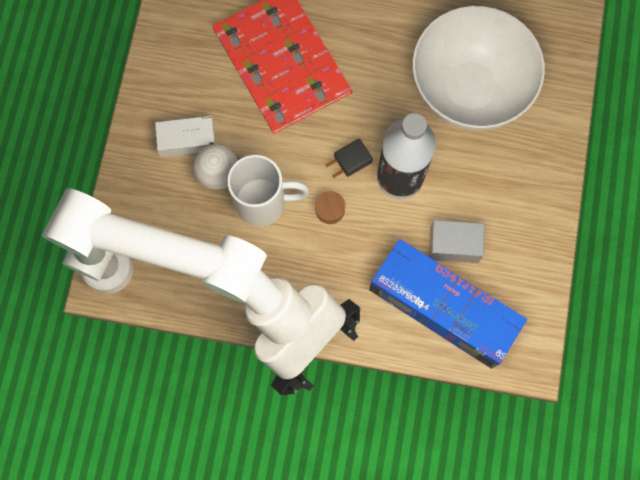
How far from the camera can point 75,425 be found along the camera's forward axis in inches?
78.24

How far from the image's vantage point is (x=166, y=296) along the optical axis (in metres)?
1.30

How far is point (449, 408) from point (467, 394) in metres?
0.05

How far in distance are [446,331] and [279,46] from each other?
1.624 feet

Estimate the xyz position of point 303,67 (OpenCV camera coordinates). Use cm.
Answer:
(-2.5, -25.7, 137.1)

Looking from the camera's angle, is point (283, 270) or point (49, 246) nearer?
point (283, 270)

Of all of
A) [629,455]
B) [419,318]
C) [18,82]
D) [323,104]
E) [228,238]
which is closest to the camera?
[228,238]

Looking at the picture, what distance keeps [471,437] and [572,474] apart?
22.6cm

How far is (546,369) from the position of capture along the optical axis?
127.5cm

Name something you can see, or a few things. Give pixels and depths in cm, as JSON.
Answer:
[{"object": "ball", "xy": [214, 166], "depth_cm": 127.9}, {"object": "box", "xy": [184, 136], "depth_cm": 132.3}]

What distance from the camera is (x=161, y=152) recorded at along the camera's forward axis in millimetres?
1329

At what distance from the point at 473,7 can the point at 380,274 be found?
0.42 m

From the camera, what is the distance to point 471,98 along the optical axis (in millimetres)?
1366

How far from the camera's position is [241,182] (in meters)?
1.31

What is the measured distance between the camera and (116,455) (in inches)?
77.65

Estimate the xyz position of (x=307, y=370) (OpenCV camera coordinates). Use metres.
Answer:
(-0.027, 0.286, 2.015)

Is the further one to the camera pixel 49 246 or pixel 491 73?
pixel 49 246

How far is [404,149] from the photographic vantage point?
3.833 ft
